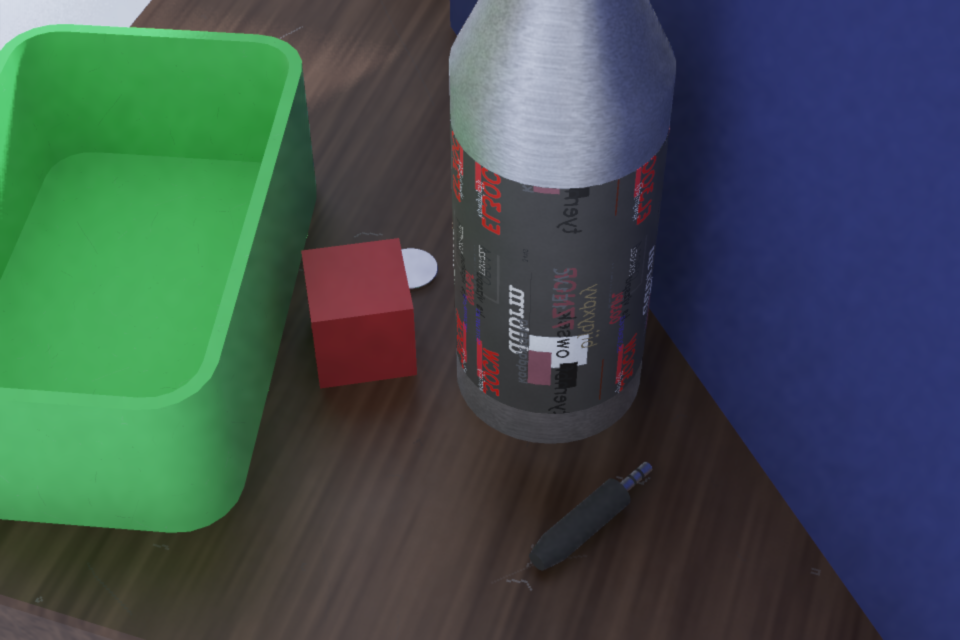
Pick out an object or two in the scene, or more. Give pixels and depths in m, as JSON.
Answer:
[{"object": "block", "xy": [360, 312], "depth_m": 0.460}]

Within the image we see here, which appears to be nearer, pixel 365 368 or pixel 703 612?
pixel 703 612

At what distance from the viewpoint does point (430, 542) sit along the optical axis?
440mm

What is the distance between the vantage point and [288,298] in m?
0.503

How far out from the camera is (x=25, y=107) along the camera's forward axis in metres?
0.522

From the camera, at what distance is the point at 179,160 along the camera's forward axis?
55.2cm

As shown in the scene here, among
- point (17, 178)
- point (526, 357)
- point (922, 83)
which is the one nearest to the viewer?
point (922, 83)

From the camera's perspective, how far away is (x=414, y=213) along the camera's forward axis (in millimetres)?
536

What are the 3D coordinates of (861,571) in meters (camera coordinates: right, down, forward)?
(0.108, 0.071, 0.417)

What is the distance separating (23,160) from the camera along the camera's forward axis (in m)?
0.524

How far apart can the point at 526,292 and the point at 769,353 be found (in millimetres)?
74

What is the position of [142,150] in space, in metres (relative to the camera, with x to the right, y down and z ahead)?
(-0.126, -0.063, 0.552)

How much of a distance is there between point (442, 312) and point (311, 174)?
0.241ft

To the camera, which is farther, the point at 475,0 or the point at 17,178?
the point at 475,0

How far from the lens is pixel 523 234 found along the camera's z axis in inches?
15.73

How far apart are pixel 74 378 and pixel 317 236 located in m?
0.101

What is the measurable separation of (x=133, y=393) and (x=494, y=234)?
0.470 feet

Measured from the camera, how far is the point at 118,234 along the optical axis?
0.525 metres
